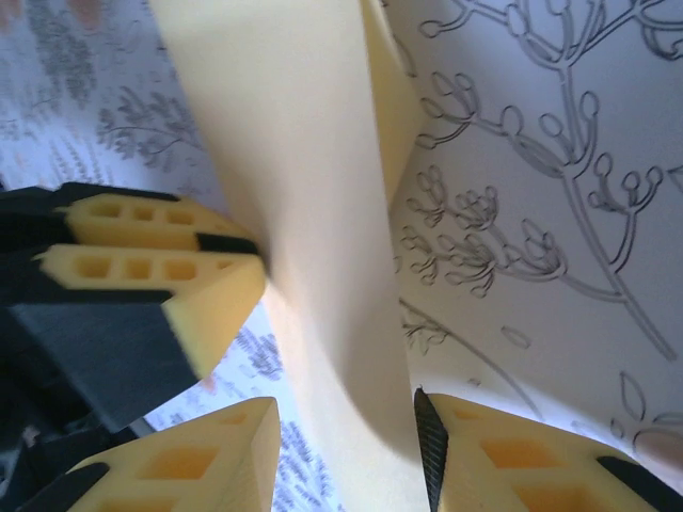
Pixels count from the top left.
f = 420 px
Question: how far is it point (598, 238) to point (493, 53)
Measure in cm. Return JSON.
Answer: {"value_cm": 4.1}

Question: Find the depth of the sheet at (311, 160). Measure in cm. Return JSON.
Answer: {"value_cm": 11.9}

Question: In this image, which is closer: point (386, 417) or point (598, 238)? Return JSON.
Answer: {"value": "point (598, 238)"}

